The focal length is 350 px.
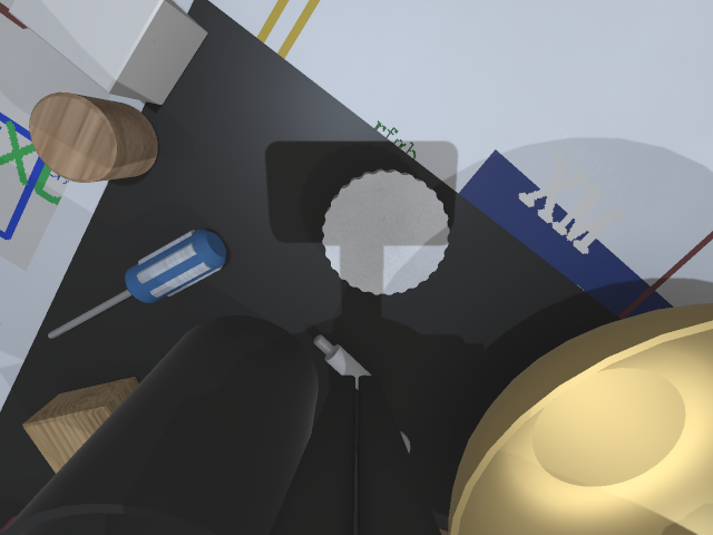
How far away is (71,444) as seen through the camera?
17.0 centimetres

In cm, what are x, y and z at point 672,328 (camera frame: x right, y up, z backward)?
(10.0, -1.9, -11.2)

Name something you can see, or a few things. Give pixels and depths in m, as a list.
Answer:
- plug [340, 359]: 0.172 m
- cylinder [91, 137]: 0.121 m
- cube [118, 41]: 0.108 m
- screwdriver [165, 272]: 0.148 m
- bowl [599, 436]: 0.193 m
- cap [386, 232]: 0.149 m

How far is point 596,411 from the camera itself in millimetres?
188

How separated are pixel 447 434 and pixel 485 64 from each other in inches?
7.23

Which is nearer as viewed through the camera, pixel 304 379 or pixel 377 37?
pixel 377 37

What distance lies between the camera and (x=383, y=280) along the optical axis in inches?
6.12

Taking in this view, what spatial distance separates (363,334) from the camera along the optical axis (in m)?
0.178

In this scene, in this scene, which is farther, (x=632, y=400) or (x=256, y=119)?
(x=632, y=400)

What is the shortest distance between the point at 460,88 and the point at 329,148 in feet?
0.191

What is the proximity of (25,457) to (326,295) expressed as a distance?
0.676 feet

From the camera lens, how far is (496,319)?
175 millimetres

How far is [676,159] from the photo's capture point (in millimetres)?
151

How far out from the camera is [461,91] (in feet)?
0.468

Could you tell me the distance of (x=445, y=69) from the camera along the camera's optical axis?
0.460 feet

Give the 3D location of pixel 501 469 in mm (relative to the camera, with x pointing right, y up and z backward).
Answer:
(80, -111, -193)

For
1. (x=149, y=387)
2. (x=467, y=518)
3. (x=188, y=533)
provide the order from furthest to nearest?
(x=467, y=518) > (x=188, y=533) > (x=149, y=387)

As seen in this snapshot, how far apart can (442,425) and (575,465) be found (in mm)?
80
